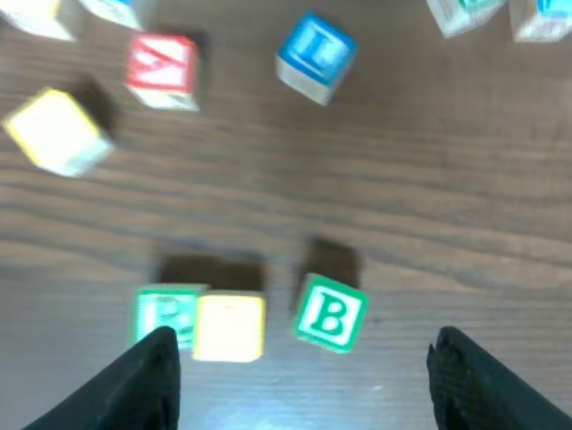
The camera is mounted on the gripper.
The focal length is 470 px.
### How far is the yellow cube at (229, 327) from where the picture was taken (cm)? Round it. Reply in plain English.
The yellow cube at (229, 327) sits about 22cm away.

### The yellow cube at (229, 327) less wide than 1cm?
No

